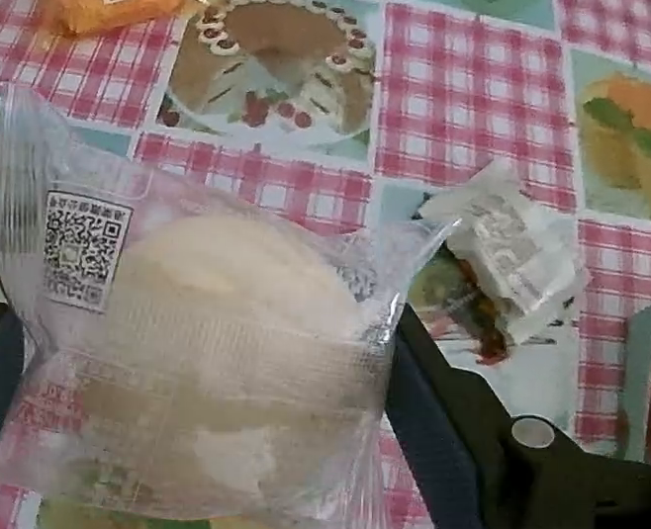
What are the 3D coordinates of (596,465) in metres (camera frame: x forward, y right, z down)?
(0.078, 0.040, 0.030)

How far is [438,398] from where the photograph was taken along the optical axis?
9.0 cm

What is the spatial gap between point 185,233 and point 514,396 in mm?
233

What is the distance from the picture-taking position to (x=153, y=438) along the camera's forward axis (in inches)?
3.93

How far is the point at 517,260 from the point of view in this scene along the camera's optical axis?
0.29 metres

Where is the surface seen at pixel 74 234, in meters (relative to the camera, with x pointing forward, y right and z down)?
(0.097, -0.042, -0.004)

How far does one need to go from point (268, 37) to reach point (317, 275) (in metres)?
0.27

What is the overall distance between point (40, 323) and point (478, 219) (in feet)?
0.78

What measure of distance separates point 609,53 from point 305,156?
0.23 m

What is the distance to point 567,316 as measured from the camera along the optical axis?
0.31 m

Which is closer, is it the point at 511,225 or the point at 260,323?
the point at 260,323

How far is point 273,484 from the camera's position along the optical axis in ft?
0.34

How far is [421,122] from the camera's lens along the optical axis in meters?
0.33

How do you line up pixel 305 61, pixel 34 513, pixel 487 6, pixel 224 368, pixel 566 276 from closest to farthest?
1. pixel 224 368
2. pixel 34 513
3. pixel 566 276
4. pixel 305 61
5. pixel 487 6

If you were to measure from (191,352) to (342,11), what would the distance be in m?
0.30

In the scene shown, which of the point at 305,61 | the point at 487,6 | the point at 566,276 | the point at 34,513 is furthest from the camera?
the point at 487,6

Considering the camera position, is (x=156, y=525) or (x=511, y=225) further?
(x=511, y=225)

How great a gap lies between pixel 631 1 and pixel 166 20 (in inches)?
13.29

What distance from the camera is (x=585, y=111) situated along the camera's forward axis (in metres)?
0.35

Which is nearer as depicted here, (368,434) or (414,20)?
(368,434)

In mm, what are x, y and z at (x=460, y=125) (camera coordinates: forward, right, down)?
(335, 79, -76)

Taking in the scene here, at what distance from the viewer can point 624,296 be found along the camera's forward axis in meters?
0.32

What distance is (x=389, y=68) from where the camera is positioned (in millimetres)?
340
